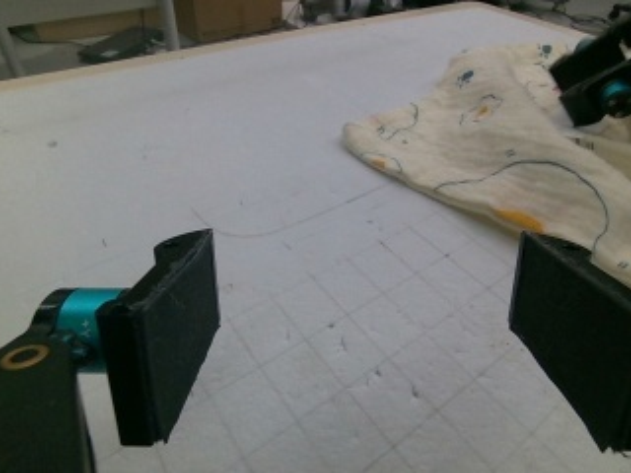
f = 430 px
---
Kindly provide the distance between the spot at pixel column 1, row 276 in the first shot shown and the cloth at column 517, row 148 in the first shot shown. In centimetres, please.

About 25.4 cm

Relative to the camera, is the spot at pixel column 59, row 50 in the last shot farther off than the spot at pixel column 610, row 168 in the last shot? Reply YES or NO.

YES

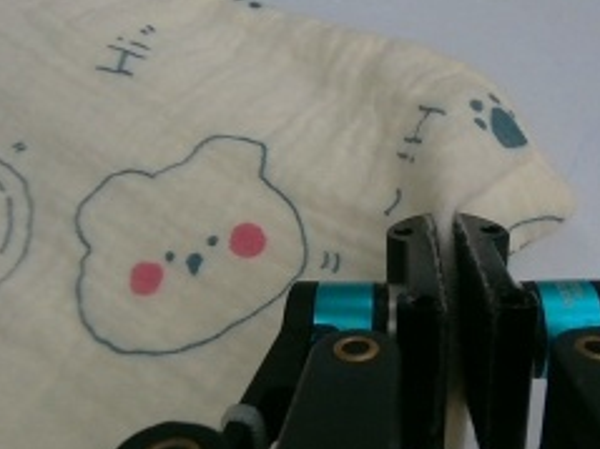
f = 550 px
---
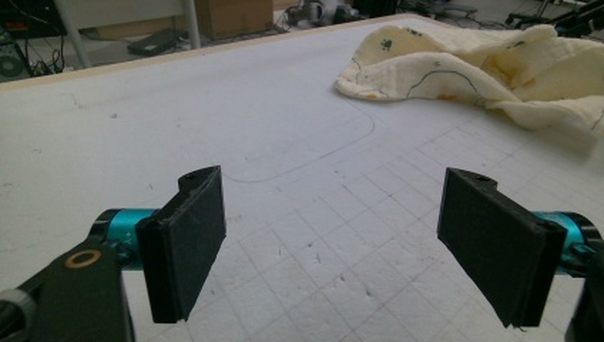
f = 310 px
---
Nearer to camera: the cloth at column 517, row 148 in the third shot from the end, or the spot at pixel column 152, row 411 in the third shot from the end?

The spot at pixel column 152, row 411 in the third shot from the end

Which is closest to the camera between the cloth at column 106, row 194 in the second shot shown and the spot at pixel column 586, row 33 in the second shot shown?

The cloth at column 106, row 194 in the second shot shown

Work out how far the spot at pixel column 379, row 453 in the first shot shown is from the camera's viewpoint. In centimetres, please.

About 13.1 cm

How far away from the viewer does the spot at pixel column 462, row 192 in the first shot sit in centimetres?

About 22.6 cm

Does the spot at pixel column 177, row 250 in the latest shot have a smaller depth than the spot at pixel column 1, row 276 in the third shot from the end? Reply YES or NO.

YES

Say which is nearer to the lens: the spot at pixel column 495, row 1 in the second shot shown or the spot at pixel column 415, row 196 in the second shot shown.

The spot at pixel column 415, row 196 in the second shot shown

